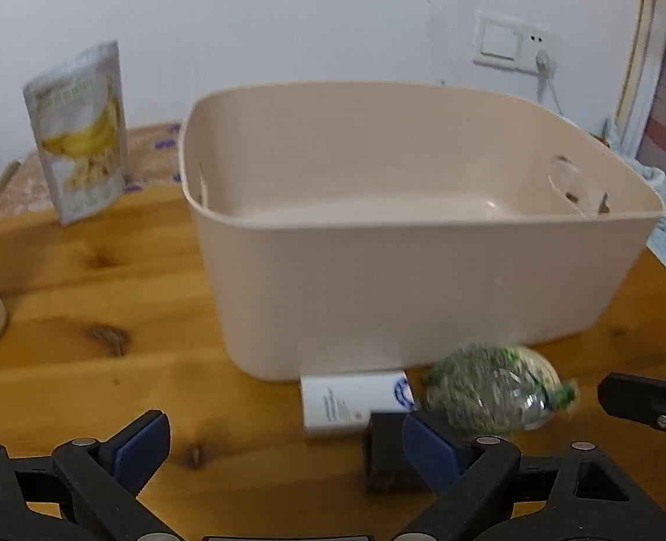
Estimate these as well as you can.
what depth is the beige plastic basket located at column 405, row 275 at
A) 13.9 inches
B) 7.4 inches
-> B
what depth is the small dark box located at column 384, row 457 at
A) 12.6 inches
B) 4.2 inches
C) 21.9 inches
D) 7.3 inches
-> D
What is the depth value of the banana chips pouch located at column 81, row 132?
A) 6.6 inches
B) 3.3 inches
C) 1.6 inches
D) 13.3 inches
-> D
Give me the range from the camera to the point at column 251, row 369.
A) 9.1 inches
B) 5.6 inches
-> A
